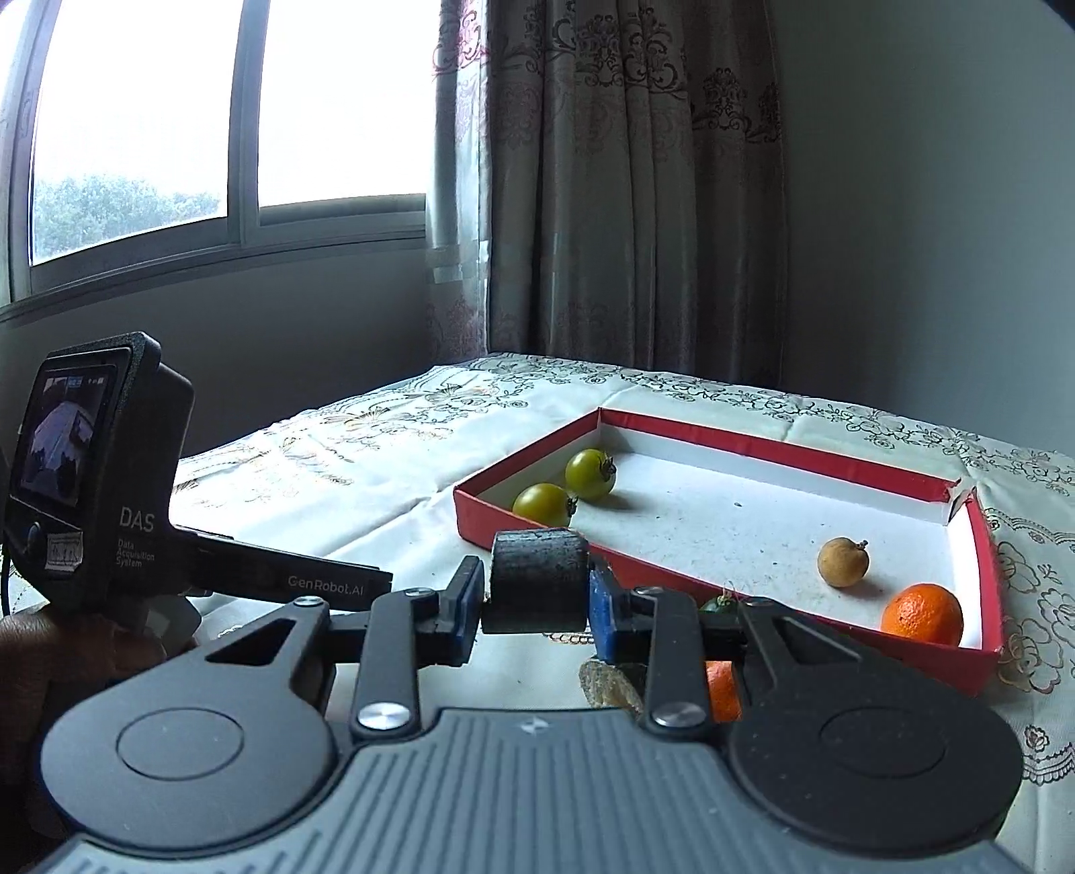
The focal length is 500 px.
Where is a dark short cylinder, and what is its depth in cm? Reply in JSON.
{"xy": [538, 579], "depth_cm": 12.2}
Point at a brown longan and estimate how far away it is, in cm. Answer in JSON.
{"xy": [844, 562], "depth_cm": 23.1}
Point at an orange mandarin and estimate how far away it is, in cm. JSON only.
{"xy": [922, 616], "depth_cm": 16.0}
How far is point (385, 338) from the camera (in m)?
0.914
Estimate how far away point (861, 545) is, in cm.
23.1
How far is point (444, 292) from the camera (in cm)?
86.2
